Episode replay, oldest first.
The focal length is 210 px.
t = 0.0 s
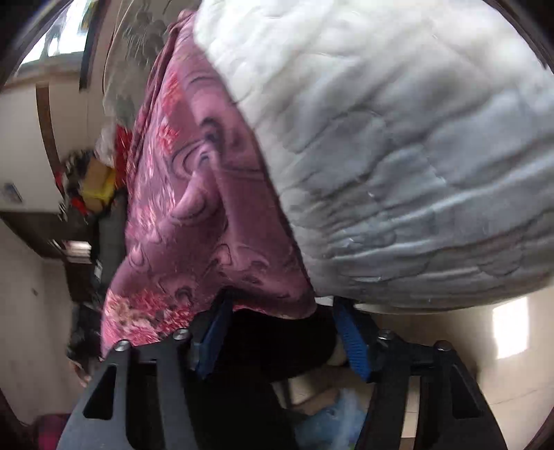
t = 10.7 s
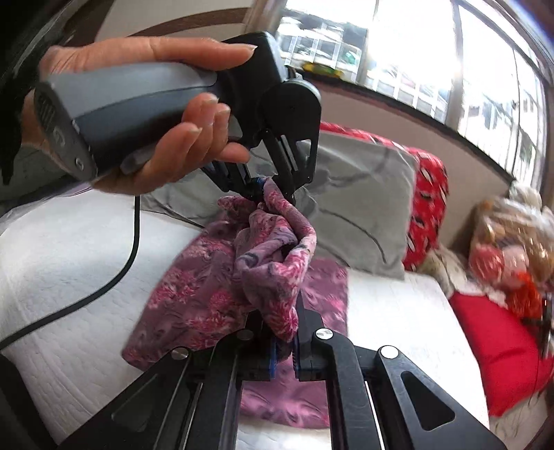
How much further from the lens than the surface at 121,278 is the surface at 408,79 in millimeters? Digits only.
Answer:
431
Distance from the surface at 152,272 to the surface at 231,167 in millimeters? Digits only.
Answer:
186
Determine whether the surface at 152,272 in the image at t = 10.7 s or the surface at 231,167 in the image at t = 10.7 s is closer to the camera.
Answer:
surface at 231,167 in the image at t = 10.7 s
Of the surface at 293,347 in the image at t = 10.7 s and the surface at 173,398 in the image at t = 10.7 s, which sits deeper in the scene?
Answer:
surface at 293,347 in the image at t = 10.7 s
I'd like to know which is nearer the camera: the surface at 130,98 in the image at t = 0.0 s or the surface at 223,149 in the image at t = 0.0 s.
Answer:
surface at 223,149 in the image at t = 0.0 s
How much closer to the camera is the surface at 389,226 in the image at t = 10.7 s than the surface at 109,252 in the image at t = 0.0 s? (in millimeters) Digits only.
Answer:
262
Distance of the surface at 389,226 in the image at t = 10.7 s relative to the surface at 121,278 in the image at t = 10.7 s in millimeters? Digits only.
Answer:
464
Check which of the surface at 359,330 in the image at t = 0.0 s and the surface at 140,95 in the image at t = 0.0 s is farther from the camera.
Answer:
surface at 140,95 in the image at t = 0.0 s
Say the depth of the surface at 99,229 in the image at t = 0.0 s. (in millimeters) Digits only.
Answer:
679
